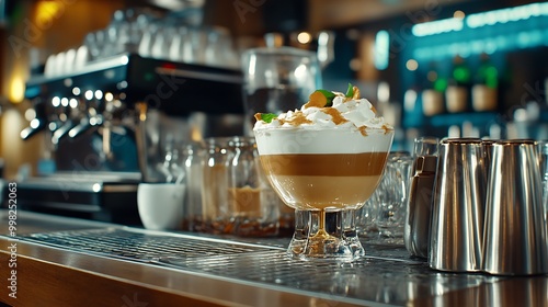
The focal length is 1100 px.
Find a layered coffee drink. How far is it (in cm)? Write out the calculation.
Position in the image: (326, 166)
Endpoints: (323, 256), (326, 91)
Span in the image = √((326 − 323)² + (256 − 91)²) = 165 px
Physical span ≈ 16.3 cm
Depth = focal length × physical span / span in the image = 1100 × 16.3 / 165 = 108.7 cm
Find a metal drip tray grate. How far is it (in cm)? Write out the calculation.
Position in the image: (139, 243)
Endpoints: (21, 237), (273, 248)
Span in the image = √((273 − 21)² + (248 − 237)²) = 252 px
Physical span ≈ 28.3 cm
Depth = focal length × physical span / span in the image = 1100 × 28.3 / 252 = 123.5 cm
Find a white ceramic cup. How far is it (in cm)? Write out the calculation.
Position in the image: (160, 205)
Endpoints: (152, 183), (169, 229)
Span in the image = √((169 − 152)² + (229 − 183)²) = 49 px
Physical span ≈ 6.2 cm
Depth = focal length × physical span / span in the image = 1100 × 6.2 / 49 = 139.2 cm
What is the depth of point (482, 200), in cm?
102.8
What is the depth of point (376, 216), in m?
1.216
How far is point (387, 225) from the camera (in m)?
1.209
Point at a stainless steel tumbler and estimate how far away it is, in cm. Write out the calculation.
Position in the image: (458, 206)
Endpoints: (454, 271), (463, 138)
Span in the image = √((463 − 454)² + (271 − 138)²) = 133 px
Physical span ≈ 12.4 cm
Depth = focal length × physical span / span in the image = 1100 × 12.4 / 133 = 102.6 cm
